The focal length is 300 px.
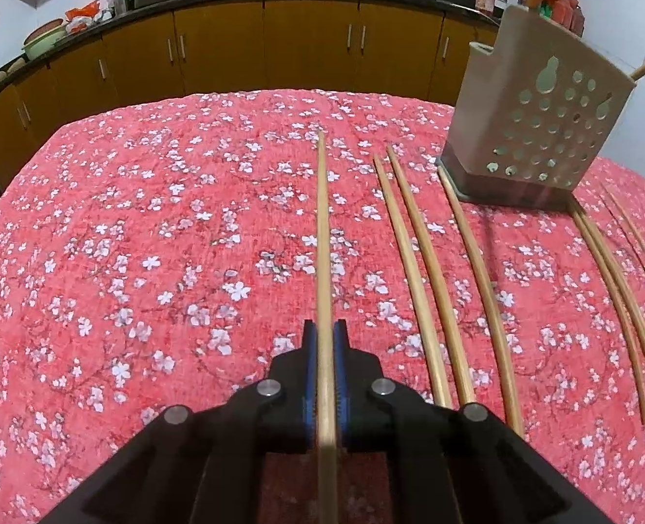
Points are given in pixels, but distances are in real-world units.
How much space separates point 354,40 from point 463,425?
52.20 inches

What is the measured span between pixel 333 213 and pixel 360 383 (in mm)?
116

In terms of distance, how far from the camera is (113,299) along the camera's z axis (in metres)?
0.132

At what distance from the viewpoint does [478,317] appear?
0.139m

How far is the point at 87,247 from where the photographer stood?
0.496 feet

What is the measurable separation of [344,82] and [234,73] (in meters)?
0.485

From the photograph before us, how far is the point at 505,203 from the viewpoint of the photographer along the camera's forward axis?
7.70 inches

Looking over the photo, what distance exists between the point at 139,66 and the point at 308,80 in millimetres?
781

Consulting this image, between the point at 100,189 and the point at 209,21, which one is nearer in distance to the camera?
the point at 100,189

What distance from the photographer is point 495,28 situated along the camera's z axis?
87.1cm

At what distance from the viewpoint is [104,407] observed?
9.8 centimetres

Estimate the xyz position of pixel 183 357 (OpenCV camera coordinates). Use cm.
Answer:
(-6.2, 4.3, 11.9)

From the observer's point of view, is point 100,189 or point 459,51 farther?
point 459,51

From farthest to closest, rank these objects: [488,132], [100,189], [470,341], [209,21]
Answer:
[209,21]
[100,189]
[488,132]
[470,341]

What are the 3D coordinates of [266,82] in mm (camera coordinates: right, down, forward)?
(-244, -776, 1115)

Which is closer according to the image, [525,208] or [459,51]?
[525,208]

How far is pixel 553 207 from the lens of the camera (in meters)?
0.198

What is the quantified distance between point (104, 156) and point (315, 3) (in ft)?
3.648

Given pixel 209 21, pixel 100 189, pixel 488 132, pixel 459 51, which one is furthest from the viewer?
pixel 459 51

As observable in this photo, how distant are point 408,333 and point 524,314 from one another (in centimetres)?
7.4

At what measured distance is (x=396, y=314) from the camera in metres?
0.139

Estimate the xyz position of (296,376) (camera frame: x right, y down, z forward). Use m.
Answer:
(-0.008, 0.035, 0.085)

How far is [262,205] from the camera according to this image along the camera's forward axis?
0.179m
